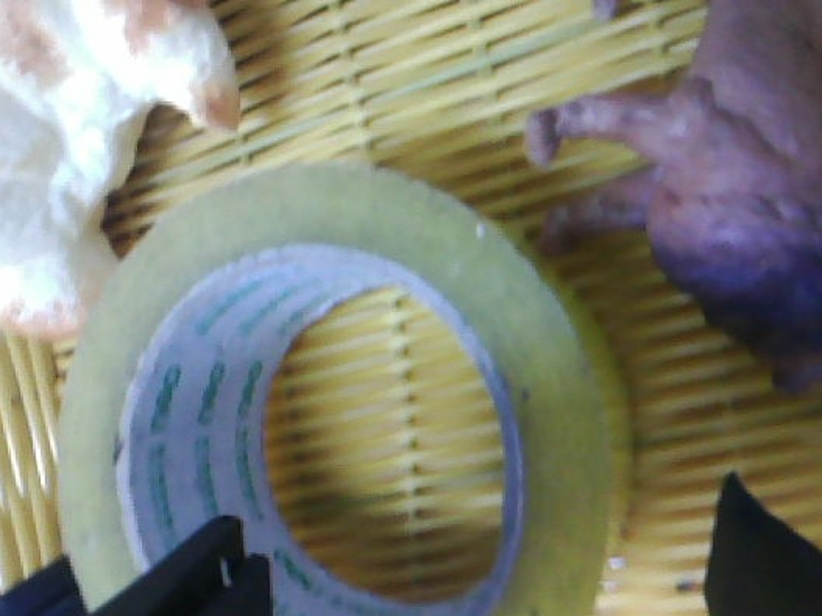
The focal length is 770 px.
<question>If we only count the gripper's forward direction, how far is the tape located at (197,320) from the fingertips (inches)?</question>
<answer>1.8</answer>
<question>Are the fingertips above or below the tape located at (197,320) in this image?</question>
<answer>Below.</answer>
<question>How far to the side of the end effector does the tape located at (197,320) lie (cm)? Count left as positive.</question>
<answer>+5.7</answer>
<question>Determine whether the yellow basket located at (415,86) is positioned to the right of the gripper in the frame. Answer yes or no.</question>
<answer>No.</answer>
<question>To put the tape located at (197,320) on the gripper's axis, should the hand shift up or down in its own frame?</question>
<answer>up</answer>
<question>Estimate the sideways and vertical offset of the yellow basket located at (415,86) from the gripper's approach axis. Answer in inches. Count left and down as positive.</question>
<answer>(+0.6, -2.6)</answer>
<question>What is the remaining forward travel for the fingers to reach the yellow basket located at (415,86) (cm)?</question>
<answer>9.5</answer>
